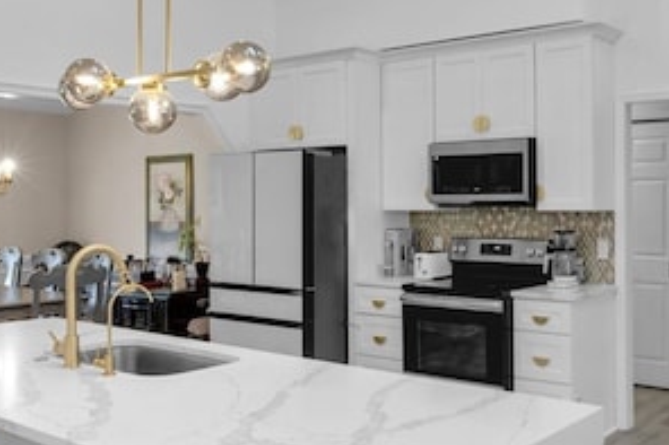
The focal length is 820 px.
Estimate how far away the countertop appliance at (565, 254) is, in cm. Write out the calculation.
Edges: (562, 228), (568, 288)
Physical span ≈ 36.5 cm
Apparent span = √((568 − 562)² + (288 − 228)²) = 60 px
Depth = focal length × physical span ÷ apparent span = 820 × 36.5 ÷ 60 = 498.8 cm
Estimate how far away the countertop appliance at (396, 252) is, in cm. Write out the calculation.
Edges: (399, 227), (396, 278)
Physical span ≈ 34.6 cm
Apparent span = √((399 − 396)² + (278 − 227)²) = 51 px
Depth = focal length × physical span ÷ apparent span = 820 × 34.6 ÷ 51 = 556.3 cm
